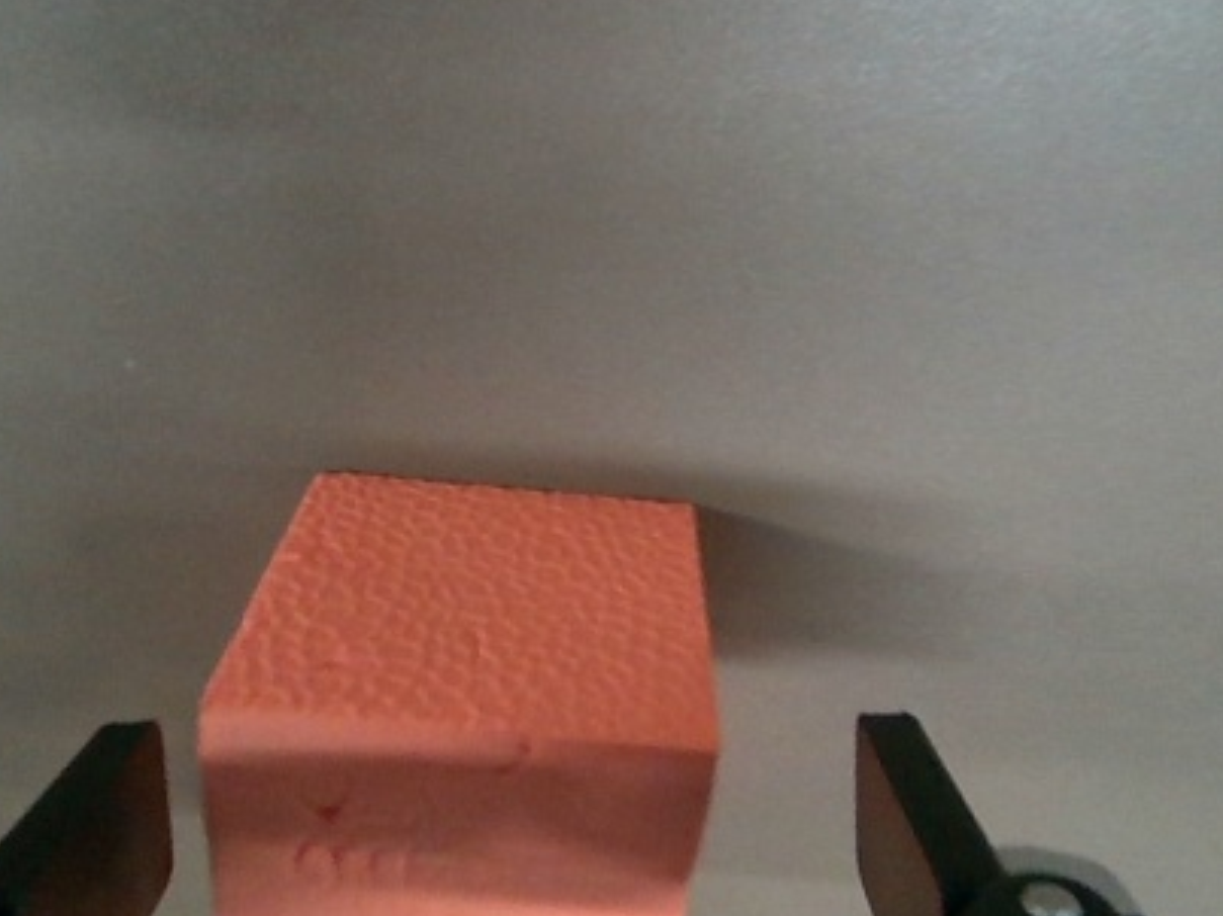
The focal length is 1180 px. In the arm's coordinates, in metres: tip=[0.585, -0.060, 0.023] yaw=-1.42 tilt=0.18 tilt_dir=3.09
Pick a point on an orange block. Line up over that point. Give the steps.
Orange block: at (468, 762)
Where the gripper would land: (516, 750)
Error right in the picture ≈ -0.002 m
Error up in the picture ≈ 0.021 m
Picture right, in the arm's axes = (cos(yaw), sin(yaw)) = (cos(-1.42), sin(-1.42)) = (0.150, -0.989)
Picture up, in the arm's axes = (-sin(yaw), cos(yaw)) = (0.989, 0.150)
Move = error right · picture right + error up · picture up = -0.002 · (0.150, -0.989) + 0.021 · (0.989, 0.150) = (0.020, 0.005) m
Target = tip + move = (0.585, -0.060) + (0.020, 0.005) = (0.605, -0.055) m
Distance to move = √(0.020² + 0.005²) = 0.021 m
Lined up before moving (within 0.02 m)? 0.021 ≥ 0.02, so no
